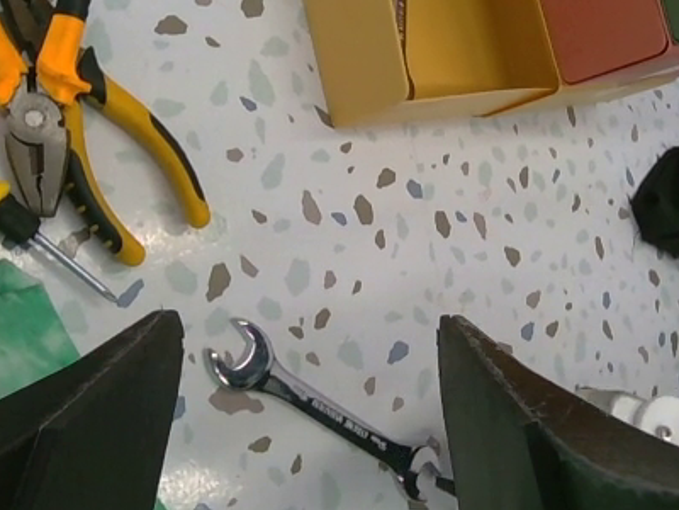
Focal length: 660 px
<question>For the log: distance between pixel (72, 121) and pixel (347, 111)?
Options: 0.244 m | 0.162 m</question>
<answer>0.162 m</answer>
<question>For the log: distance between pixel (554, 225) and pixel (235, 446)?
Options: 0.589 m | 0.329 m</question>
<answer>0.329 m</answer>
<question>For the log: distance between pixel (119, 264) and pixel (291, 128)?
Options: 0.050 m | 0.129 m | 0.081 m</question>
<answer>0.129 m</answer>
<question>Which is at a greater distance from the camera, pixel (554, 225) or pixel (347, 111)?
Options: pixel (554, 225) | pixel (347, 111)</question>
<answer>pixel (554, 225)</answer>
